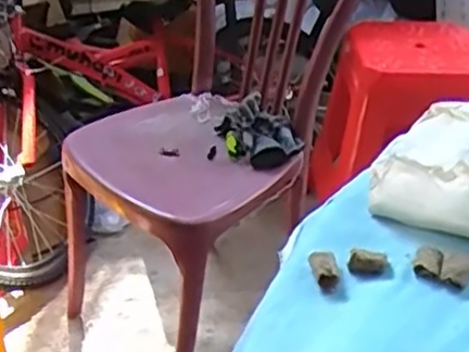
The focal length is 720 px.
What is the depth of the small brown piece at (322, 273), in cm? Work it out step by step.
Endpoints: (317, 251), (330, 290)
True size ≈ 2.6 cm
Apparent size = √((330 − 317)² + (290 − 251)²) = 41 px
Distance = focal length × true size ÷ apparent size = 720 × 2.6 ÷ 41 = 45.7 cm
